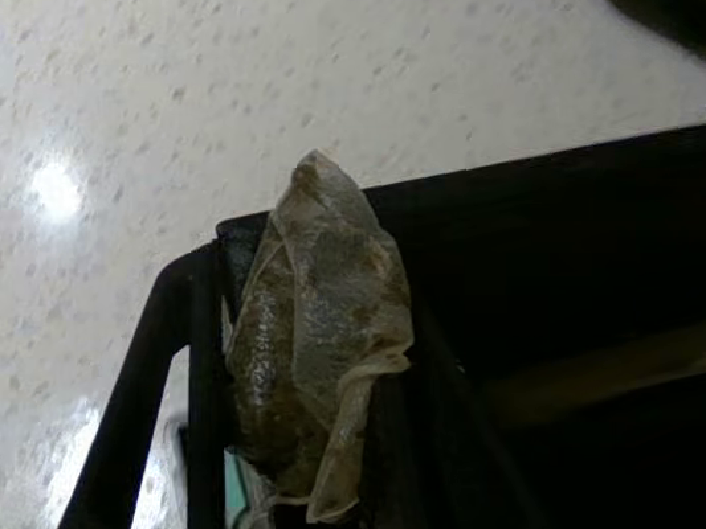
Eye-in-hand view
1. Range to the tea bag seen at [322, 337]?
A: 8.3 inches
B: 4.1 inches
B
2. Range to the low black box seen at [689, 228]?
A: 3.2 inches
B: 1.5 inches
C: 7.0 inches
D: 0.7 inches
C
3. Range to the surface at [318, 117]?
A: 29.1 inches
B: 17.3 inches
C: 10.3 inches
C
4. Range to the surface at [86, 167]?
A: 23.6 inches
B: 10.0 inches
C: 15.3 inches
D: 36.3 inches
B
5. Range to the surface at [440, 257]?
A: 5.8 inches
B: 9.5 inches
A
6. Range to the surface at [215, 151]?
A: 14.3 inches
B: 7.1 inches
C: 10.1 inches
C
